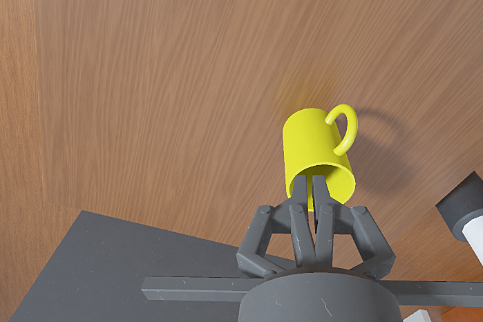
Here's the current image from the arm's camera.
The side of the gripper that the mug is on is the right.
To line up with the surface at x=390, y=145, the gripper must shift right.
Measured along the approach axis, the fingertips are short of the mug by 12.0 centimetres.
